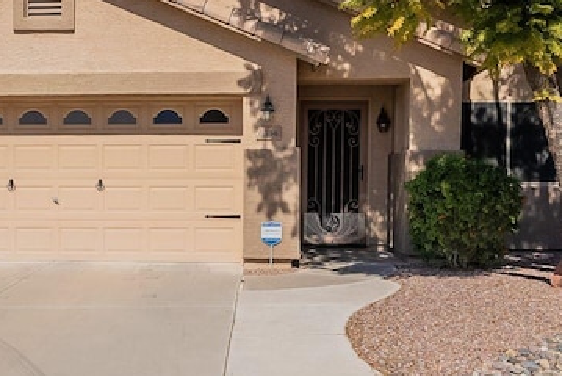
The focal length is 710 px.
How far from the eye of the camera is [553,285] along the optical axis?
859 centimetres

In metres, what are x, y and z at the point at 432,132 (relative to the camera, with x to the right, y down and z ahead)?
(2.28, -0.84, 11.10)

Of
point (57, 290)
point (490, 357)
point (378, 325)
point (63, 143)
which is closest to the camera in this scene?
point (490, 357)

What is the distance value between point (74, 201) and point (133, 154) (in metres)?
1.15

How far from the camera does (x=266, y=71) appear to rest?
1018 centimetres

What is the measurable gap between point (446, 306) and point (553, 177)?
17.8 ft

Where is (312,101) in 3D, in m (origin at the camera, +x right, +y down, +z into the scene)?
(0.51, -1.46, 12.18)

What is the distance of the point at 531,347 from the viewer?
20.6ft

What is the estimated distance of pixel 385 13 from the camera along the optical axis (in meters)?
8.66

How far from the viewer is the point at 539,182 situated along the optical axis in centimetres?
1216

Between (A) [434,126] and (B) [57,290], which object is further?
(A) [434,126]

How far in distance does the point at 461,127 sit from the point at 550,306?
14.4 ft

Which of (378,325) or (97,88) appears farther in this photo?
(97,88)

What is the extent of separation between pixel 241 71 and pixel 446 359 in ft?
17.9

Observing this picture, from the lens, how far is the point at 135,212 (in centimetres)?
1046

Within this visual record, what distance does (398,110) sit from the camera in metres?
11.8

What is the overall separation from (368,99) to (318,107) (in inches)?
33.1

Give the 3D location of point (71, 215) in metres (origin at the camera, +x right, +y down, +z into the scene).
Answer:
(-3.15, 0.41, 10.44)

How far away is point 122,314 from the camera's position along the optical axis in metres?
7.61

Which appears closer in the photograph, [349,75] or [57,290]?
[57,290]

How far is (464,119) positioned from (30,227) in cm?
715

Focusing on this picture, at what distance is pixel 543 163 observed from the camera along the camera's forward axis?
12.2 meters

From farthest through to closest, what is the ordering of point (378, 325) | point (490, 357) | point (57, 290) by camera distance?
point (57, 290), point (378, 325), point (490, 357)
